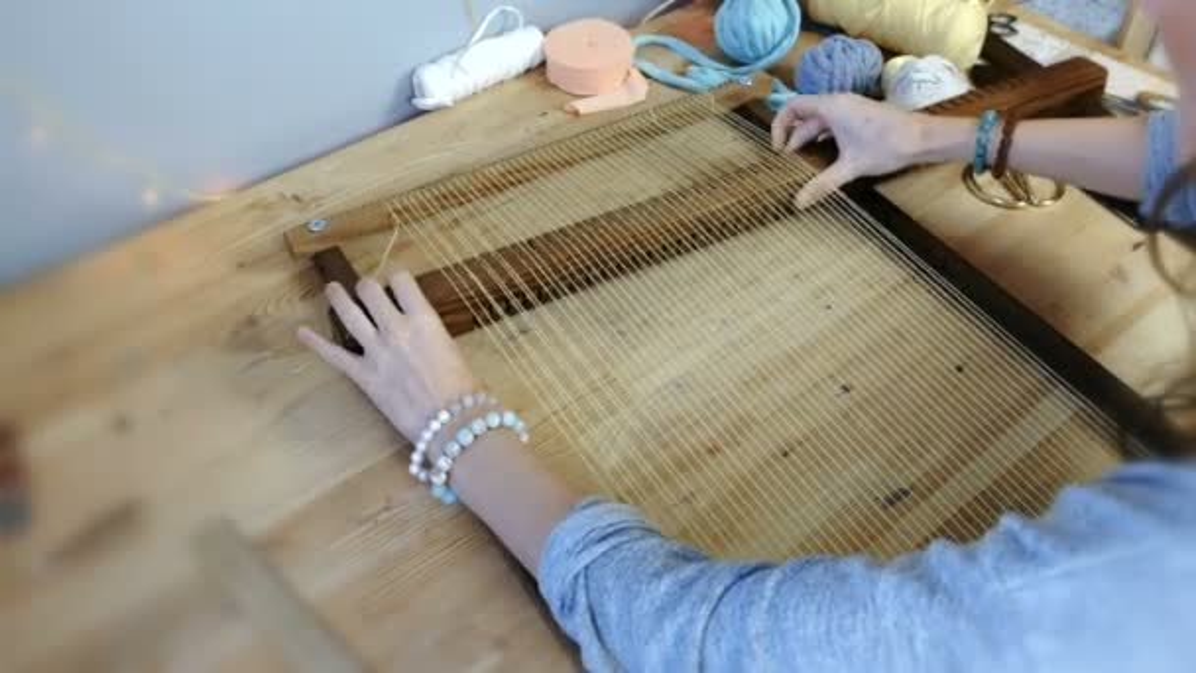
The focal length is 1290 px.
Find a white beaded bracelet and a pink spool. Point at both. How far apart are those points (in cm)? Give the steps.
White beaded bracelet: pixel (469, 441), depth ≈ 85.1 cm
Pink spool: pixel (589, 58), depth ≈ 113.9 cm
Gap in the image plane ≈ 32.5 cm
Depth gap = 113.9 - 85.1 = 28.8 cm
Distance = sqrt(gap in the image plane^2 + depth gap^2) = sqrt(32.5^2 + 28.8^2) = 43.4 cm
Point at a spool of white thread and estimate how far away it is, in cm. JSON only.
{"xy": [921, 81], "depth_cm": 112.5}
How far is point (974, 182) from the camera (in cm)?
109.4
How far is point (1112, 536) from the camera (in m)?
0.644
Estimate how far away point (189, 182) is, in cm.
102.3
